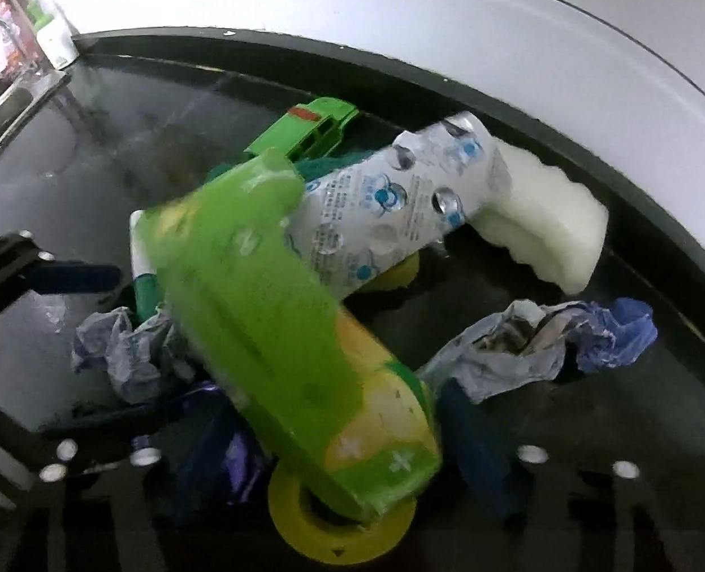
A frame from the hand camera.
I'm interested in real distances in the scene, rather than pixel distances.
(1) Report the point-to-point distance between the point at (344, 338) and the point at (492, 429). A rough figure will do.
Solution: 49 mm
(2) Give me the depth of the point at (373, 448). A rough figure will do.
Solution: 88 mm
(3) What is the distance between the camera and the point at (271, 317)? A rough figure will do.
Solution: 92 mm
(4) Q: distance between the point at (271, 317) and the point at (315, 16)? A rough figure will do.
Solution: 209 mm
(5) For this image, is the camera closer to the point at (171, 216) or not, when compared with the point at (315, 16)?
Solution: Yep
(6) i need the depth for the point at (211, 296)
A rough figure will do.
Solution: 93 mm
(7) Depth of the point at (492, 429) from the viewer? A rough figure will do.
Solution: 84 mm
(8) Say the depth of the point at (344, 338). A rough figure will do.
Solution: 95 mm
